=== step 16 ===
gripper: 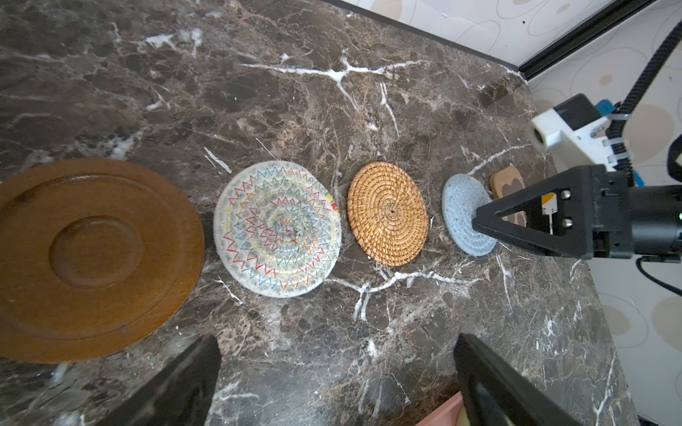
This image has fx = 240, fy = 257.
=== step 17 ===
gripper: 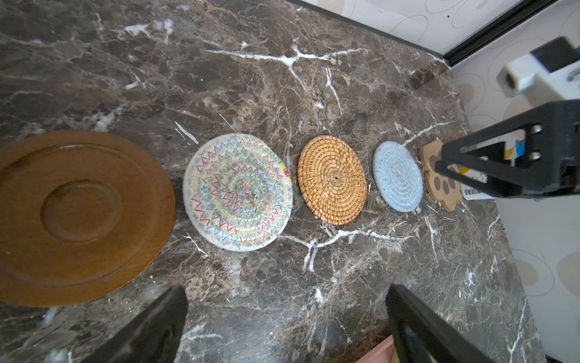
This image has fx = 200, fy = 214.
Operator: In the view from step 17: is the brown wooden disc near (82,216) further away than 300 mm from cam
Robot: no
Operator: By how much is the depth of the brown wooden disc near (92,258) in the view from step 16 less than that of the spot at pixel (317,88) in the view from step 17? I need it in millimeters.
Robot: 140 mm
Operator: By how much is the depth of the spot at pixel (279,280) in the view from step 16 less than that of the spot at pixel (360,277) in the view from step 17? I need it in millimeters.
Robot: 60 mm
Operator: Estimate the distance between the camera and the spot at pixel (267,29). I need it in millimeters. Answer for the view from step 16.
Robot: approx. 240 mm
